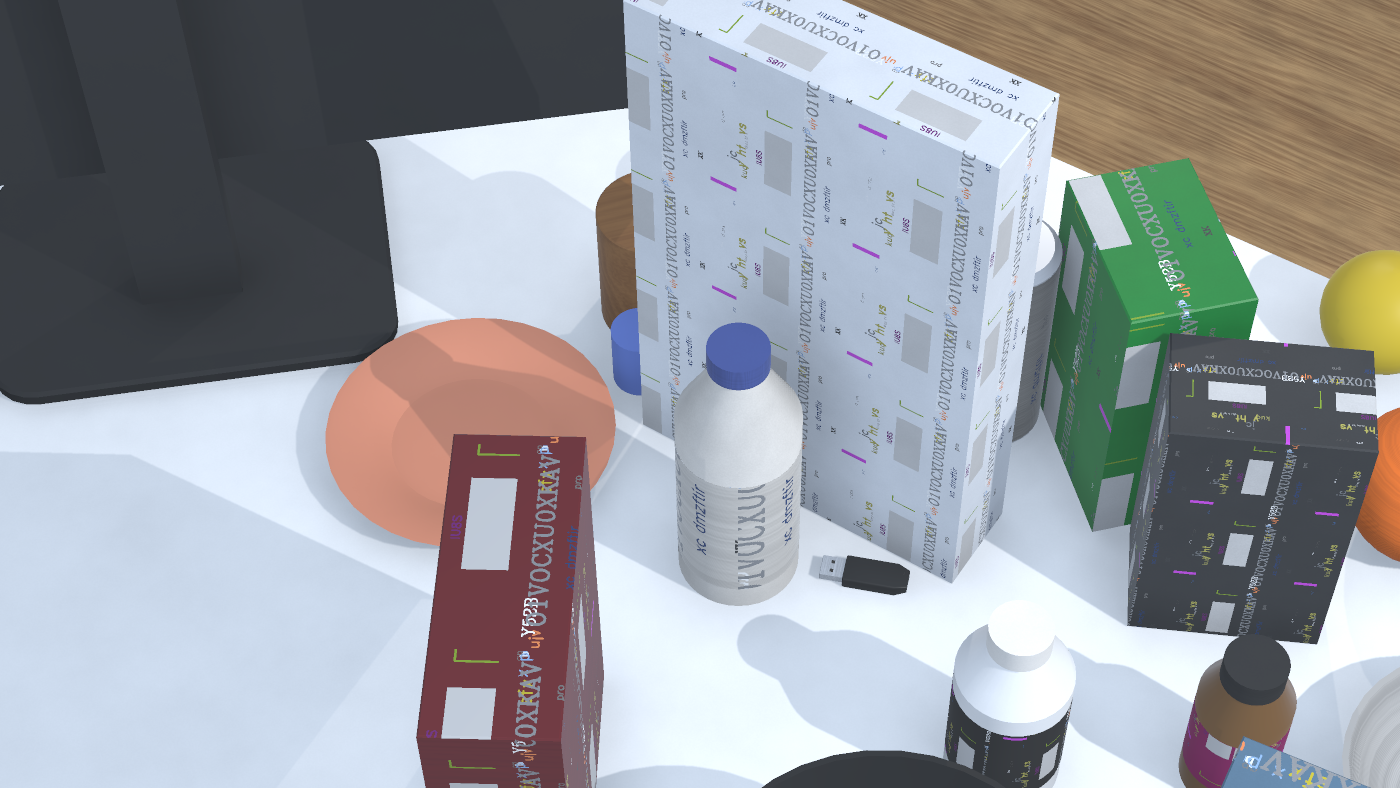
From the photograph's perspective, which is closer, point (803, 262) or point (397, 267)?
point (803, 262)

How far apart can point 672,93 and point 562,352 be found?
26.0 cm

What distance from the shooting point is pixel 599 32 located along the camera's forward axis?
4.409 ft

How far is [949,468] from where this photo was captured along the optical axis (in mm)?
1231

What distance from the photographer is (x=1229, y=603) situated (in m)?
1.257

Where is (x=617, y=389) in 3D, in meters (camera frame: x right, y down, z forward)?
(-0.044, -0.002, 1.382)

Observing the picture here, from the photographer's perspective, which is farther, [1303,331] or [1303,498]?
[1303,331]

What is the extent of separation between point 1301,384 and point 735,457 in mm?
263

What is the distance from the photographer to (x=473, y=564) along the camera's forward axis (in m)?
1.075

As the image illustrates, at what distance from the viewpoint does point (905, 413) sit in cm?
122.1

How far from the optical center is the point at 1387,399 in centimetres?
137.2

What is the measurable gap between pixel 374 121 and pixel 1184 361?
45.6 cm

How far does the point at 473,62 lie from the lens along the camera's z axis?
52.99 inches

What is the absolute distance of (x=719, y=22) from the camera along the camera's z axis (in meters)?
1.118

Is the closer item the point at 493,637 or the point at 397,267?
the point at 493,637

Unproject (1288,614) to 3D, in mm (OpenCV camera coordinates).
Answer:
(289, 108, 1258)

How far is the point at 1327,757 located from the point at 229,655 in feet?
1.773
